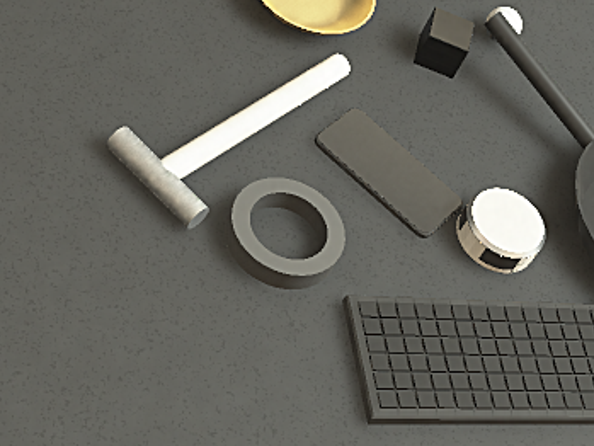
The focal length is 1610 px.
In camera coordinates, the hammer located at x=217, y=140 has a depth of 1.53 meters.
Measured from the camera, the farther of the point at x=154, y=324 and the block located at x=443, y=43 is the block located at x=443, y=43.
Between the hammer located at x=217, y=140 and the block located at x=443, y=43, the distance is 0.29 meters.
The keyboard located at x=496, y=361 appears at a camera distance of 1.49 meters.
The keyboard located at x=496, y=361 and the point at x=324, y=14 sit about 0.44 meters from each other.
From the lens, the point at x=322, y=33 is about 1.65 meters away.
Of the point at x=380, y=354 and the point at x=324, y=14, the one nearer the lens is the point at x=380, y=354.
